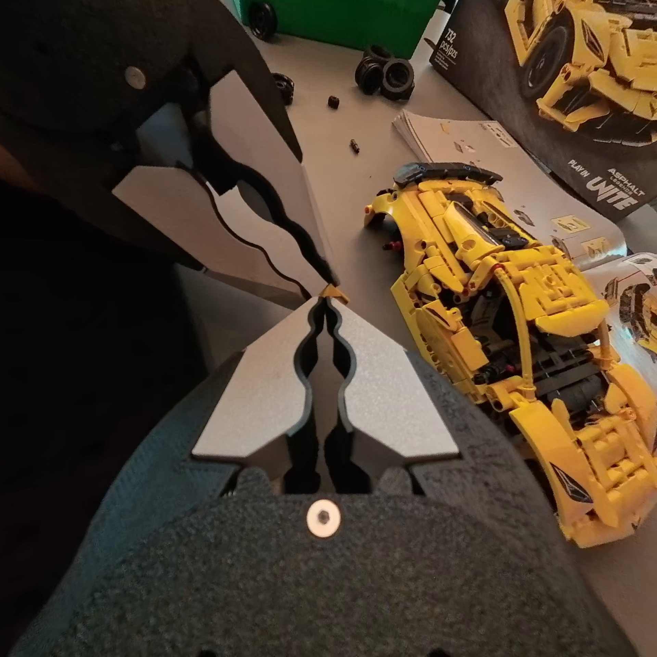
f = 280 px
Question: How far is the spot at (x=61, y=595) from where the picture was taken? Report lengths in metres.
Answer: 0.044 metres.

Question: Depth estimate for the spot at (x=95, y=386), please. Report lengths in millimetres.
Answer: 127 millimetres.

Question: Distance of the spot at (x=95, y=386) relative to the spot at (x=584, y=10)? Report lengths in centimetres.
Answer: 58.6 centimetres.

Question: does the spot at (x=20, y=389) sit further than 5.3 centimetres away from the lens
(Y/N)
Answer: Y.

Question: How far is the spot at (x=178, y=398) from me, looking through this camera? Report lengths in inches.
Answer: 5.4 inches.

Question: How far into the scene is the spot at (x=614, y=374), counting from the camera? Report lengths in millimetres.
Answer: 182 millimetres.

